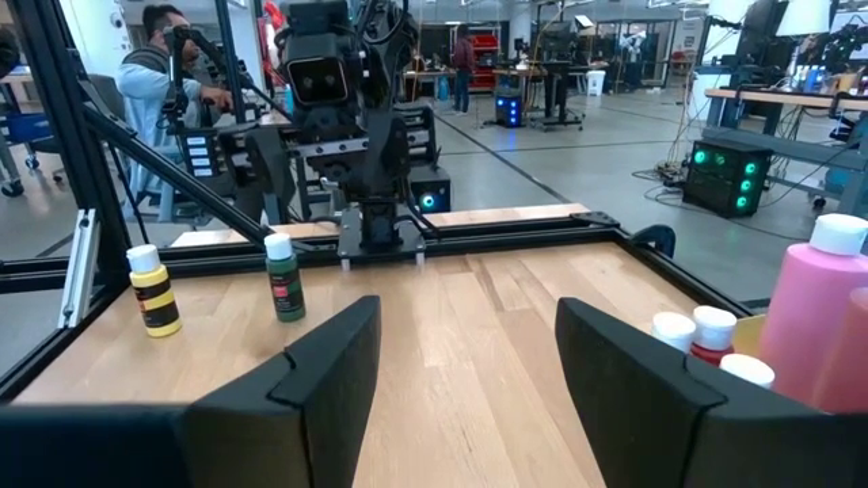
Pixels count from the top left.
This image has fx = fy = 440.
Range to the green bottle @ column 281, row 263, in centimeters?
48.0 centimeters
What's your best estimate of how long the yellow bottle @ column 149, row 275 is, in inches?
4.0 inches
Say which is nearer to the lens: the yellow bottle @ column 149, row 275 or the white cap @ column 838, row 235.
the white cap
